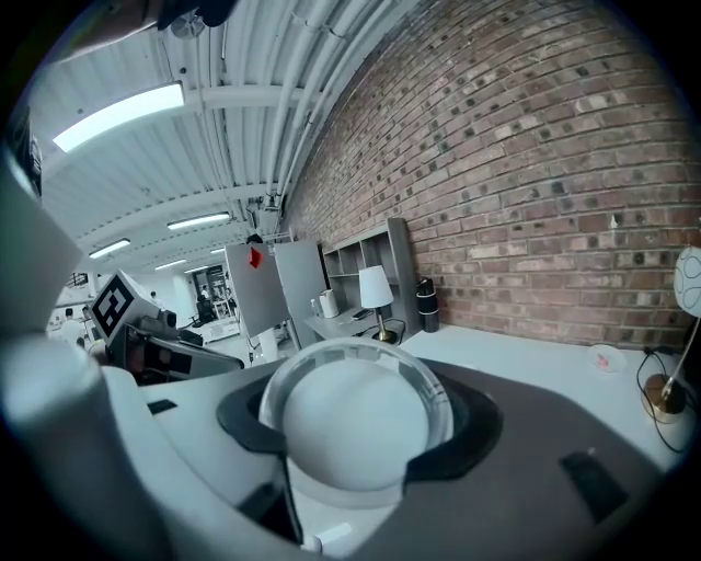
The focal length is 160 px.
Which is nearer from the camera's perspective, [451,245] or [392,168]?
[451,245]

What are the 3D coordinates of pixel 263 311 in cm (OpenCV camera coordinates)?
(-88.0, 32.9, 150.1)

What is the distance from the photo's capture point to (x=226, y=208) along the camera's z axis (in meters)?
3.009

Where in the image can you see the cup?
[355,423]

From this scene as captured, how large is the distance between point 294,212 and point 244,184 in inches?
42.93

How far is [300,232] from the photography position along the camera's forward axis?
2.729 m

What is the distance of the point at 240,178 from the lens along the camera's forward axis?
226.1 centimetres

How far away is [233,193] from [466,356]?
3.776 metres

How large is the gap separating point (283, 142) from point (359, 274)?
2.145 m

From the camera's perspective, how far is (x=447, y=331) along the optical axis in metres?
0.698

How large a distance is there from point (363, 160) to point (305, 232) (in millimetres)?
1711

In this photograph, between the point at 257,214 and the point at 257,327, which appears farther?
the point at 257,214

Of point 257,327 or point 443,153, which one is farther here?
point 257,327

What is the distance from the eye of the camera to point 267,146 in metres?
1.757

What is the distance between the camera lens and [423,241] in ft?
2.575

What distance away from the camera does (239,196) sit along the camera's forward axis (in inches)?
102.57

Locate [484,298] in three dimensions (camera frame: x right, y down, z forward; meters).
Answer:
(0.547, 0.084, 0.579)

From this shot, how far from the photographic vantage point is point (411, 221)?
2.678 ft
